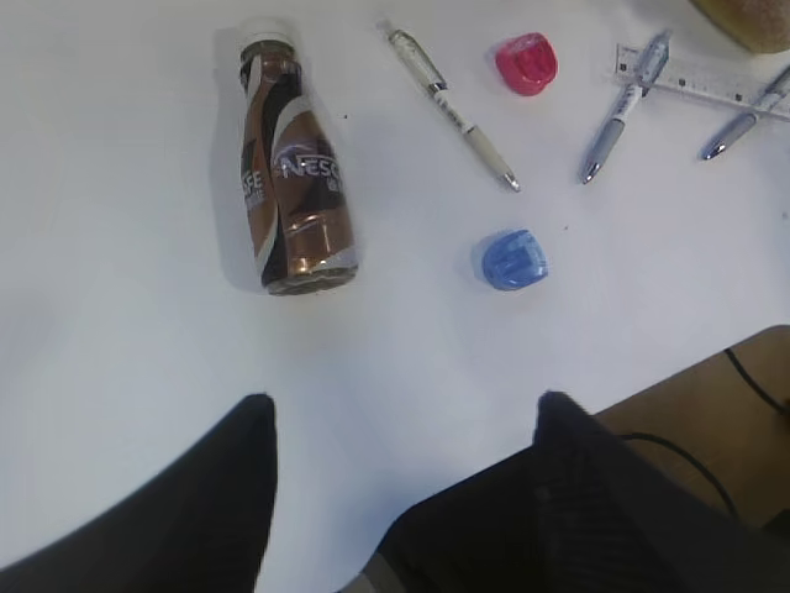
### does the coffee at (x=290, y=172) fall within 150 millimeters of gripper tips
No

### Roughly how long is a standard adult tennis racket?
About 69 cm (27 inches)

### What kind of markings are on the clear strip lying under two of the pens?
Ruler markings

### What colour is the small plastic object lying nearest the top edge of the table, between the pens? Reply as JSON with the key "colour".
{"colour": "red"}

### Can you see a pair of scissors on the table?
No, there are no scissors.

